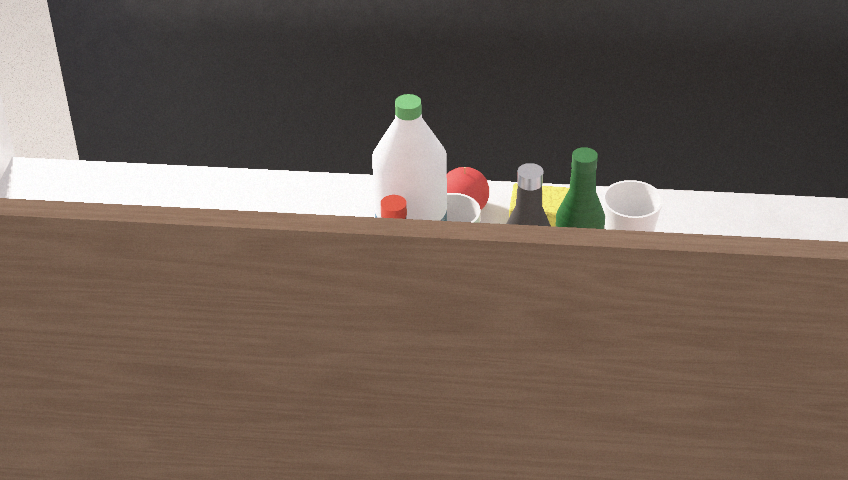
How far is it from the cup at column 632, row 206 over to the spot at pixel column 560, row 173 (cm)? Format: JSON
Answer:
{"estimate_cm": 48}
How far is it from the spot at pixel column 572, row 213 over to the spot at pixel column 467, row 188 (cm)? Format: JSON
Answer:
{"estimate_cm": 24}
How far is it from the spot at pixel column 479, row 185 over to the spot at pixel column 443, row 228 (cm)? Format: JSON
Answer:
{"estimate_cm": 92}
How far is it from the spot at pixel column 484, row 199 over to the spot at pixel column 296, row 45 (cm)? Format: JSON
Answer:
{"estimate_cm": 50}
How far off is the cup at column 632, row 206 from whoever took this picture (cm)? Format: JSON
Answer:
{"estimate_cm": 199}
